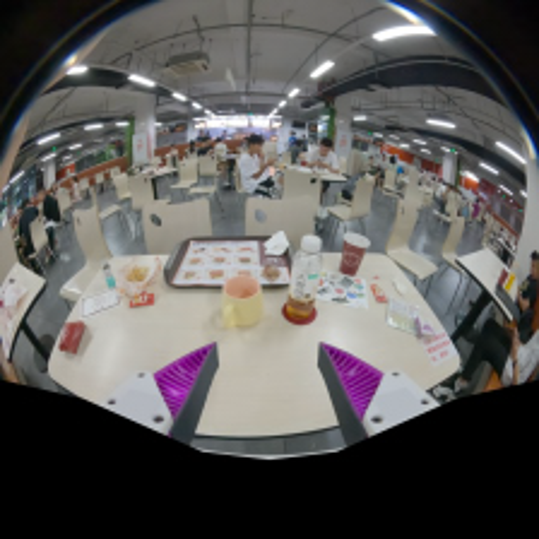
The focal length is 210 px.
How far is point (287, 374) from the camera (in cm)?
38.7
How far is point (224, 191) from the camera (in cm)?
457.3
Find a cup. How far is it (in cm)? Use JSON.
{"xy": [241, 304], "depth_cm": 44.2}
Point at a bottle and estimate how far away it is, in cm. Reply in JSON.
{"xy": [306, 263], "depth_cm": 42.0}
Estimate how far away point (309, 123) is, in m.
6.434
